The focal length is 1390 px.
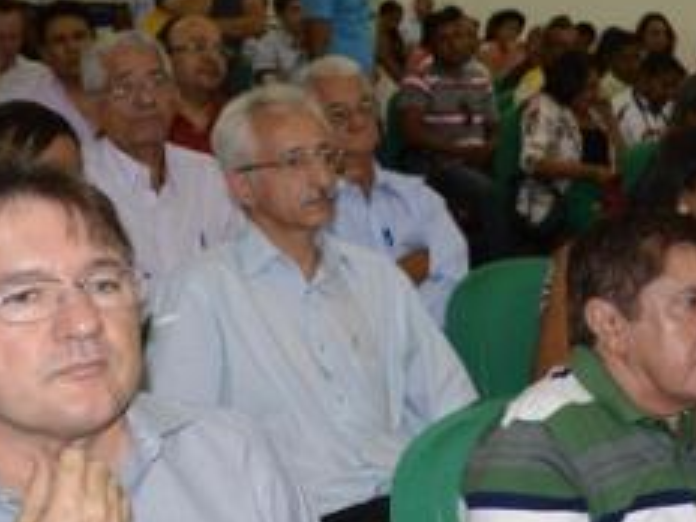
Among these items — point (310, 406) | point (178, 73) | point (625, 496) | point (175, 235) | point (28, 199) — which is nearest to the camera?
point (28, 199)

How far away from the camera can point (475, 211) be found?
5.95 m

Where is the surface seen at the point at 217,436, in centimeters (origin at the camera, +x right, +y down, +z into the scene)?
(-15, 21, 169)

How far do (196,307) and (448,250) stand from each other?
1.33 m

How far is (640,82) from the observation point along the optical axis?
306 inches

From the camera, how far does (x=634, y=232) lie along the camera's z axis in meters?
2.08

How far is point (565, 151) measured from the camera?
20.8 ft

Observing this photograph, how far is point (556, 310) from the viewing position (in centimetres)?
289

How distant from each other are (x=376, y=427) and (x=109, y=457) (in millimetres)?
1155

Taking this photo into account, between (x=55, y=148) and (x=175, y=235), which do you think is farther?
(x=175, y=235)

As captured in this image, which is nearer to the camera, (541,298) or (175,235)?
(541,298)

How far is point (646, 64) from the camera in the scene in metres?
7.87

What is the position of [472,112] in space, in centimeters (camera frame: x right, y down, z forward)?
(61, -72, 671)

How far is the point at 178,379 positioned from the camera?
261 centimetres

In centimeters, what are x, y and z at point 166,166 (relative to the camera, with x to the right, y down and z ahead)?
(-50, -26, 392)

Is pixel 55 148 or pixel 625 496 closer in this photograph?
pixel 625 496

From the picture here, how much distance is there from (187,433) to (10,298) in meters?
0.28

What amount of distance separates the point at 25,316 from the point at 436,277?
7.70 feet

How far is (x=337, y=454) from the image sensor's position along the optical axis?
2.66m

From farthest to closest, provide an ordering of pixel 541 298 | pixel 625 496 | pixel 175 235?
1. pixel 175 235
2. pixel 541 298
3. pixel 625 496

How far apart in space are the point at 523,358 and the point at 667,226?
3.81 feet

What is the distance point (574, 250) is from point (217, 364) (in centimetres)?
76

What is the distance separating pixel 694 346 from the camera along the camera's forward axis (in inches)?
77.5
